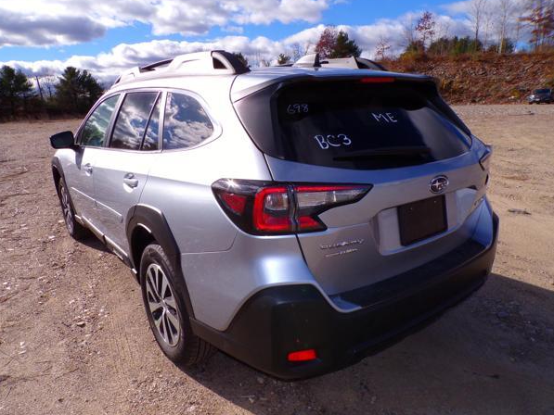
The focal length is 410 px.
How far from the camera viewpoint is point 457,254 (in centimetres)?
232

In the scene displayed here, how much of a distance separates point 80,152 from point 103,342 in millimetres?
1924

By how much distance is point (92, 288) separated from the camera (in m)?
3.85

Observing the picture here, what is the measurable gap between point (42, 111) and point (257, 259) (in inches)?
1949

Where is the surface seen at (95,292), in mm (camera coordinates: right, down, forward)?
(-1664, 776, 3777)

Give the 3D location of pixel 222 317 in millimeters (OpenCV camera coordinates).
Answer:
(-266, 534, 2004)

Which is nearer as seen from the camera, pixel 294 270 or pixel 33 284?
pixel 294 270

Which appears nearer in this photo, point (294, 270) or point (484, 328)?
point (294, 270)

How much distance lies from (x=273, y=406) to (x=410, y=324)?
93cm

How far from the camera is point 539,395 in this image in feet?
7.52

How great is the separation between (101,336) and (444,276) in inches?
97.1

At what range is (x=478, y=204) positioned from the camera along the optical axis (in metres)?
2.58

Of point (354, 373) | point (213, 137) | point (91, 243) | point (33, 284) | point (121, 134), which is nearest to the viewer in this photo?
point (213, 137)

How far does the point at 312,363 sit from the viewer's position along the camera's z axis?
1839mm

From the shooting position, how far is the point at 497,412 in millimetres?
2181

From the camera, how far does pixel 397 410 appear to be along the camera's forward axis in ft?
7.33

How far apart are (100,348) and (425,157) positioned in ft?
8.31

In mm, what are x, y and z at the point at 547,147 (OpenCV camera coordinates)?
(6448, -1430, 9833)

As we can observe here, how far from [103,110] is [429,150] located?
297cm

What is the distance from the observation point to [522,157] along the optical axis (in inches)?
345

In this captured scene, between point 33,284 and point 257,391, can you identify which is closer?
point 257,391

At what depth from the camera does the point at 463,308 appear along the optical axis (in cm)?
318

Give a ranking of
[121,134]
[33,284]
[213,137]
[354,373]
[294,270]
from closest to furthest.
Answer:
[294,270] < [213,137] < [354,373] < [121,134] < [33,284]
